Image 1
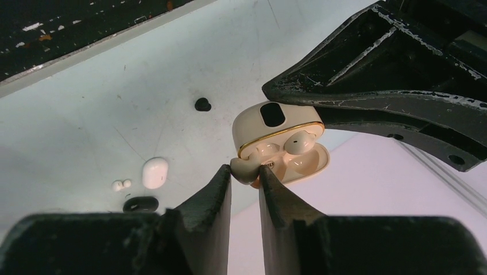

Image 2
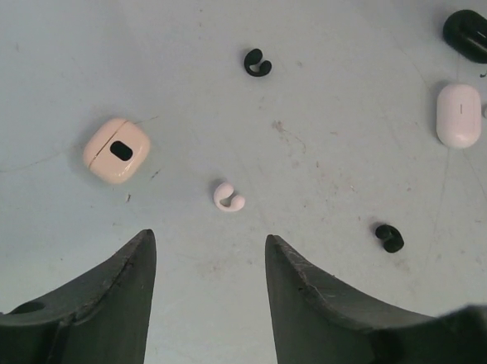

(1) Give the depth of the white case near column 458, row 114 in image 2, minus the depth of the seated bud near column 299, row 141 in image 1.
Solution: 19.4 centimetres
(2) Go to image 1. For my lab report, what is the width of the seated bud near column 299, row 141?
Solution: about 1.6 centimetres
